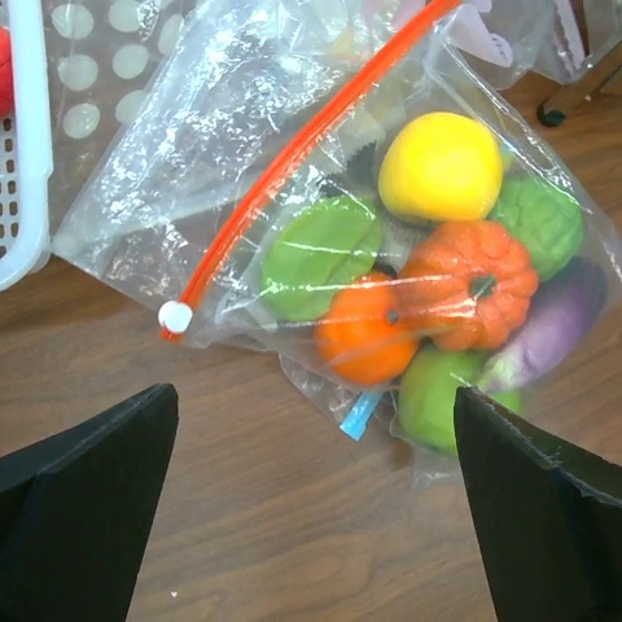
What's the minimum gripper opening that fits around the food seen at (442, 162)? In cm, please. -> about 7.5 centimetres
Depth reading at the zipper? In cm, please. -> about 28.5 centimetres
